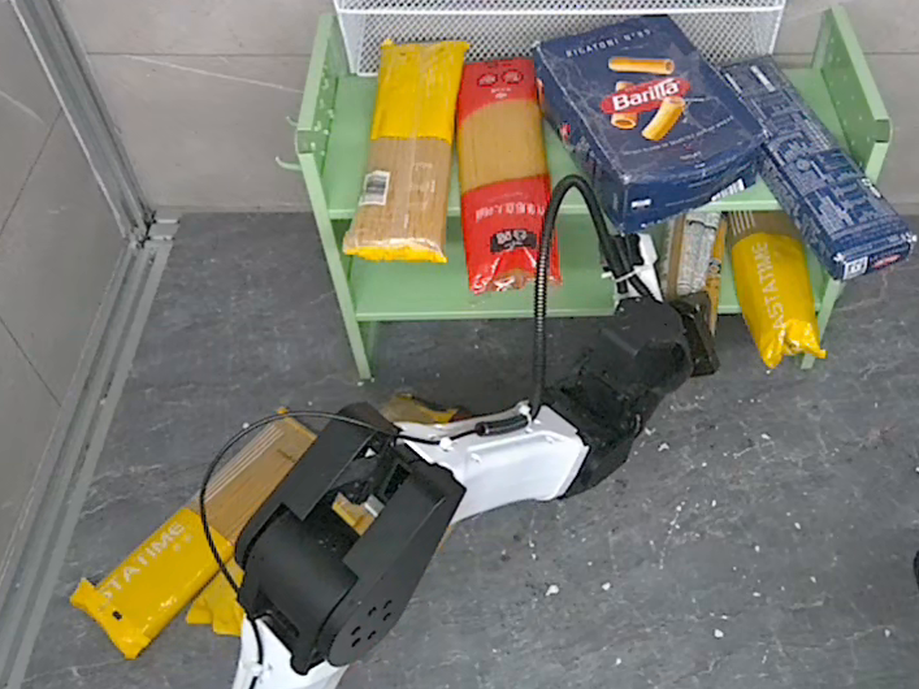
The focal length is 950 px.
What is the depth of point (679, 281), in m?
0.920
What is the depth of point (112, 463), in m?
1.006
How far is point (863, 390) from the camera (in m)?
1.060
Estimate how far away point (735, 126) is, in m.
0.824
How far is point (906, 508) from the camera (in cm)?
97.2
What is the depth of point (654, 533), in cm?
95.2
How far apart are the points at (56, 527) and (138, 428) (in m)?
0.125
